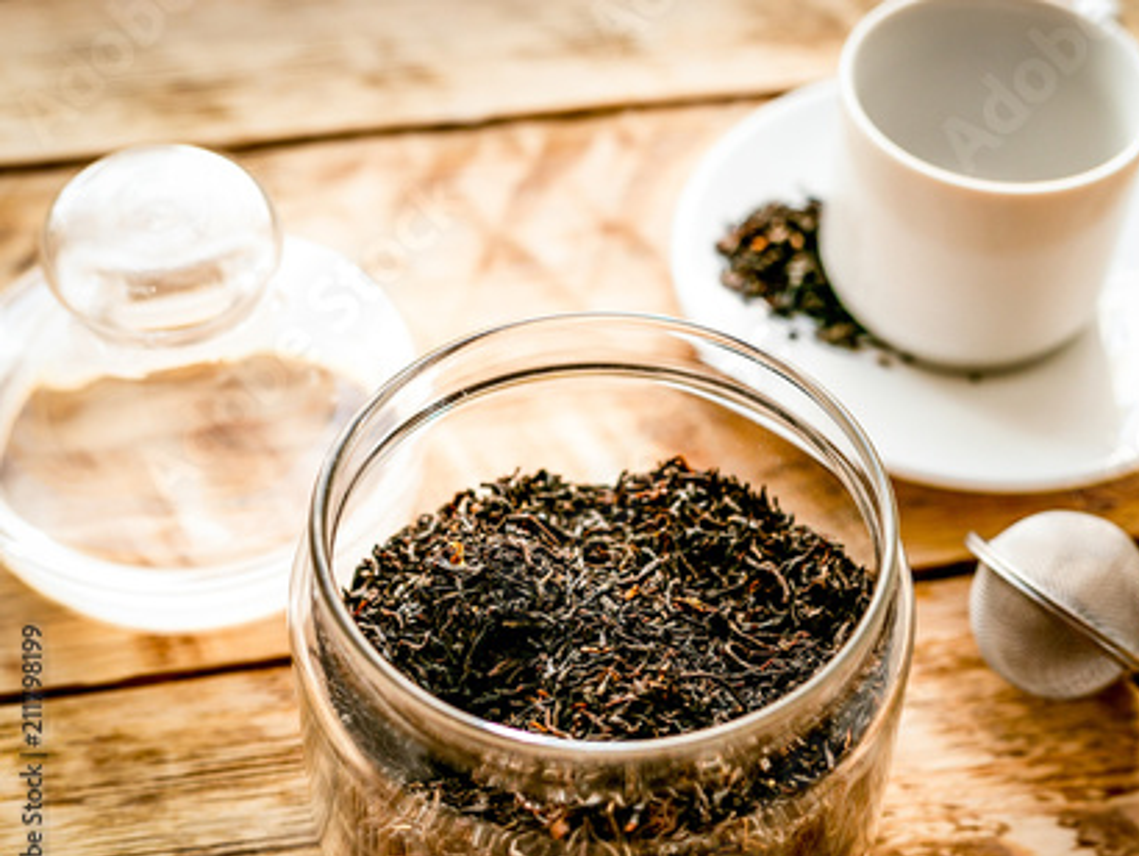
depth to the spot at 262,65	60.8cm
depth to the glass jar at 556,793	38.3cm
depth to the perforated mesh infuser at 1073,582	47.8cm
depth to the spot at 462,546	43.8cm
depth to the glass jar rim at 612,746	37.5cm
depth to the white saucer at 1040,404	53.3cm
